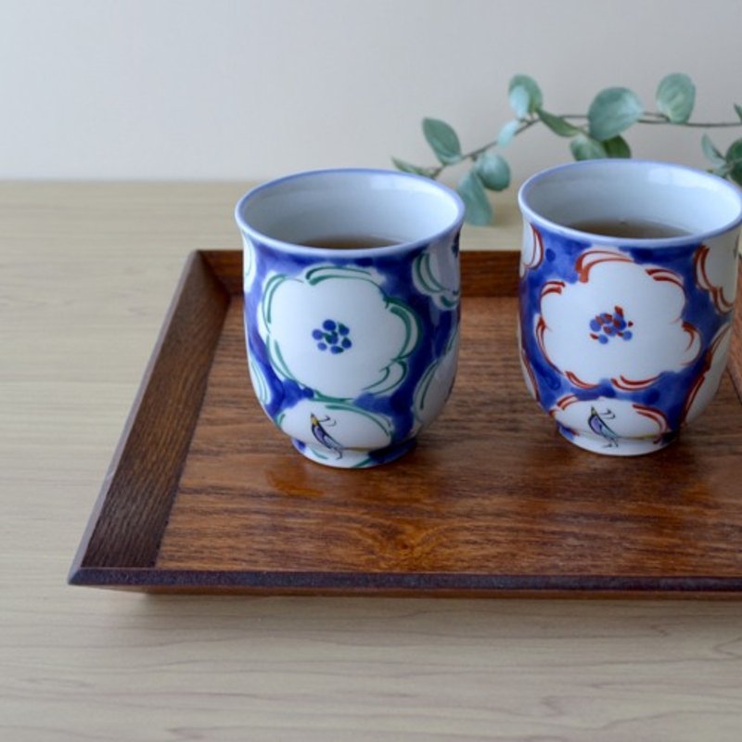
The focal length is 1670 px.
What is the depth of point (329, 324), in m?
0.521
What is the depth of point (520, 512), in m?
0.539
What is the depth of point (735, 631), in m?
0.497
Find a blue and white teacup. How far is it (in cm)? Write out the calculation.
Position in the image: (352, 308)
Edges: (350, 172), (355, 466)
Size in the image = sqrt((355 - 350)**2 + (466 - 172)**2) = 294 px
Physical size ~ 9.5 cm
Depth = focal length * physical size / size in the image = 1670 * 9.5 / 294 = 54.0 cm
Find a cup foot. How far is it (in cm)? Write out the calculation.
Position in the image: (352, 454)
Edges: (301, 454), (412, 447)
Size in the image = sqrt((412 - 301)**2 + (454 - 447)**2) = 111 px
Physical size ~ 3.7 cm
Depth = focal length * physical size / size in the image = 1670 * 3.7 / 111 = 55.7 cm
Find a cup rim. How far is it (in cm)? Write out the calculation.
Position in the image: (348, 250)
Edges: (235, 217), (463, 210)
Size in the image = sqrt((463 - 235)**2 + (217 - 210)**2) = 228 px
Physical size ~ 7.2 cm
Depth = focal length * physical size / size in the image = 1670 * 7.2 / 228 = 52.7 cm
